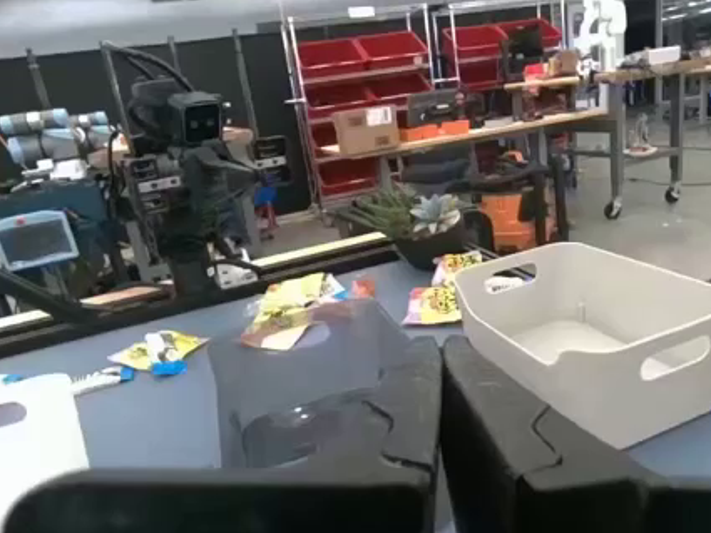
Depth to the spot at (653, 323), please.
0.42 m

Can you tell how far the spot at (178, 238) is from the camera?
0.71 m

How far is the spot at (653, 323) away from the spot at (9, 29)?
4.63 m

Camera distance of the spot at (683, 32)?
4.42 m

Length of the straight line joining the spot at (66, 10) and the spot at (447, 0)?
2.81 m

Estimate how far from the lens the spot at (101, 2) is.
3.96 m

